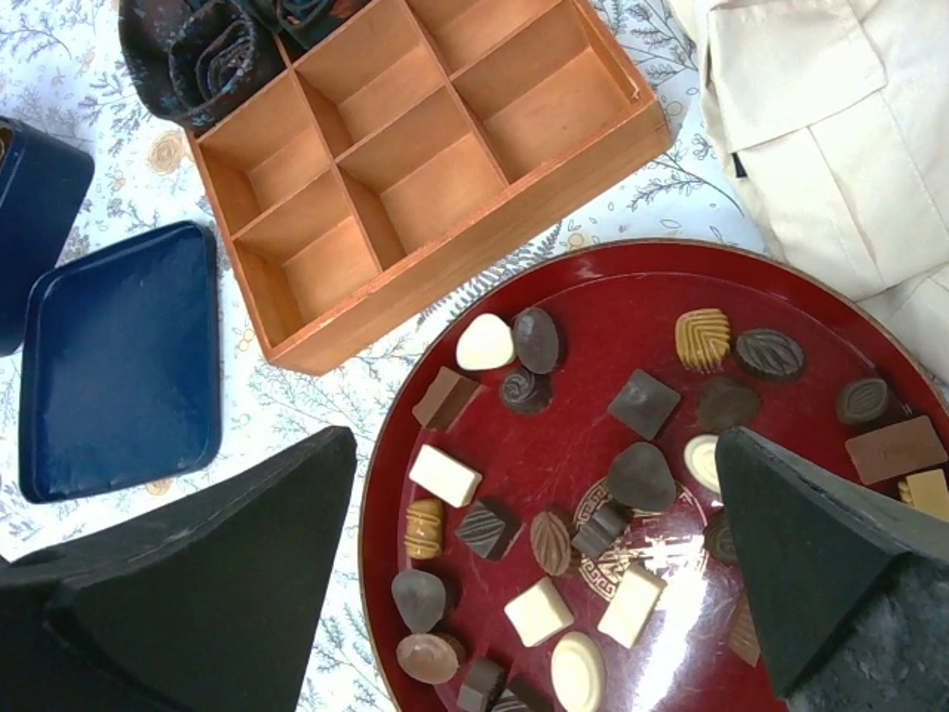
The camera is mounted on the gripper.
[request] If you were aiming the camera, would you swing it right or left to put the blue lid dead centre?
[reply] left
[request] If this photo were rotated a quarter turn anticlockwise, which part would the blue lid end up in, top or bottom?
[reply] bottom
